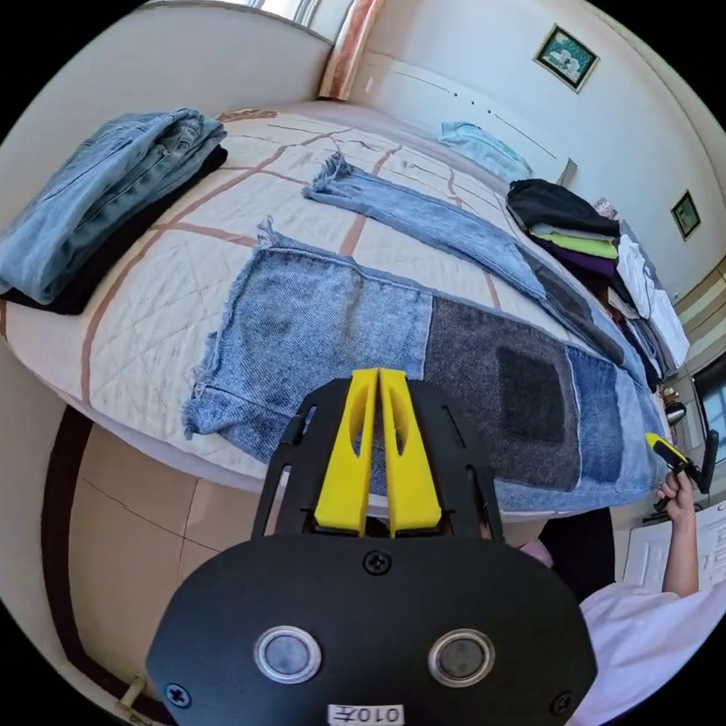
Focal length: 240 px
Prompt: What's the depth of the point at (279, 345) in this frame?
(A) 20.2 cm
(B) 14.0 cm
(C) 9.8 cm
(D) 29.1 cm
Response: A

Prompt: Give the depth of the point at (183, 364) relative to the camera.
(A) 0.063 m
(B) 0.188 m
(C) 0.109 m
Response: B

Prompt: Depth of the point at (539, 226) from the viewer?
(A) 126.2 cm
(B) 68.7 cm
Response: B

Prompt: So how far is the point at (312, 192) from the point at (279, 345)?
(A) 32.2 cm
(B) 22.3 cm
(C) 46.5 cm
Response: A

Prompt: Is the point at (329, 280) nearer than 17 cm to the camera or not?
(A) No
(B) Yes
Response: A

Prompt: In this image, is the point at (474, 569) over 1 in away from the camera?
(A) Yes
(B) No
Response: A

